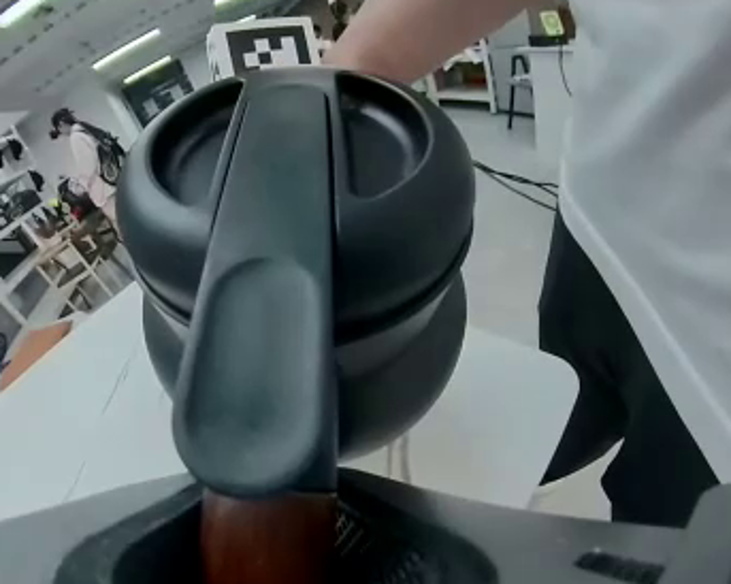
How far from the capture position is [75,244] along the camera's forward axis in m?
2.094

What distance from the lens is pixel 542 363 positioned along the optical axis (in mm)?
251

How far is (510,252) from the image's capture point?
1.706 meters

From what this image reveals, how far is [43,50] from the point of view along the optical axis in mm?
2146

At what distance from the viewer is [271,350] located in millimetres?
64

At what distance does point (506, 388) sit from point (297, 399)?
0.726 ft

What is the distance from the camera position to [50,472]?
22.1 centimetres

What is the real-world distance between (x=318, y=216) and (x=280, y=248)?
0.012 m

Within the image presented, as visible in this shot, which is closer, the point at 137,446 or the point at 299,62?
the point at 299,62

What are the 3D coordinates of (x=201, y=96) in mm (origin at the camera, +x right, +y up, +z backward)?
(-52, 69, -91)

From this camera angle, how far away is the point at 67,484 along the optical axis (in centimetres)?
21.0

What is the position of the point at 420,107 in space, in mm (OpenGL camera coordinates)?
(20, 60, -102)

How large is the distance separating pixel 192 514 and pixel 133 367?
1.292 ft

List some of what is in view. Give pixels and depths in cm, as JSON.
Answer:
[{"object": "handle", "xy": [263, 388], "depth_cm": 6.2}]

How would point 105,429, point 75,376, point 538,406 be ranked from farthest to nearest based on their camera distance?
point 75,376
point 105,429
point 538,406

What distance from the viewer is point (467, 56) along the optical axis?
312.8 cm

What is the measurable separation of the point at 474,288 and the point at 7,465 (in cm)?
167.6
